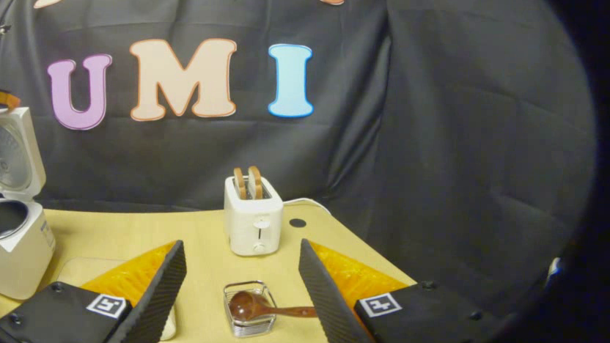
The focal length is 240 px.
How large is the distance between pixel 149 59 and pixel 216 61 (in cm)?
23.2

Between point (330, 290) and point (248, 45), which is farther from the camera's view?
point (248, 45)

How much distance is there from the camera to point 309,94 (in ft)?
2.743

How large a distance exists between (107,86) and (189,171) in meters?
0.455

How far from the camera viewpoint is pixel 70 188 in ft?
1.762

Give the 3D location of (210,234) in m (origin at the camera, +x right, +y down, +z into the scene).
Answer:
(-0.256, 0.209, 0.605)

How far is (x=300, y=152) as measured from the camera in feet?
2.833

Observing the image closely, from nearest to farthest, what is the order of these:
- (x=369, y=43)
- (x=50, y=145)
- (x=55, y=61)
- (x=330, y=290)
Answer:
(x=330, y=290) → (x=55, y=61) → (x=50, y=145) → (x=369, y=43)

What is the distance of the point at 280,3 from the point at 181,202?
3.158ft

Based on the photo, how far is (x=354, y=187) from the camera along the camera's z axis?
1026mm

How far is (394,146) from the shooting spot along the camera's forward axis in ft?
3.220

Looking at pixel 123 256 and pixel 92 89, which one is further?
pixel 92 89

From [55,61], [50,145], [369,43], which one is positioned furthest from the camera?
[369,43]

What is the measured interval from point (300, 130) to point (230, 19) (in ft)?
1.746

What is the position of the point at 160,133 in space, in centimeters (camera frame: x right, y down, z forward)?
(-47.4, -14.1, 65.6)

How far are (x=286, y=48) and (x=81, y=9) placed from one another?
2.595ft

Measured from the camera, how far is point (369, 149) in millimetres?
1014

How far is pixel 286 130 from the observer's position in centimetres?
83.6

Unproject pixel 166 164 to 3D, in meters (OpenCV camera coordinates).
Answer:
(-0.472, -0.020, 0.706)

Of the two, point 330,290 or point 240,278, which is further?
point 240,278

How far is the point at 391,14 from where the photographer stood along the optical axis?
0.859 m

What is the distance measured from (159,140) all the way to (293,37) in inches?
25.80

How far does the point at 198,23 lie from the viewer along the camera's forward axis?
579 mm
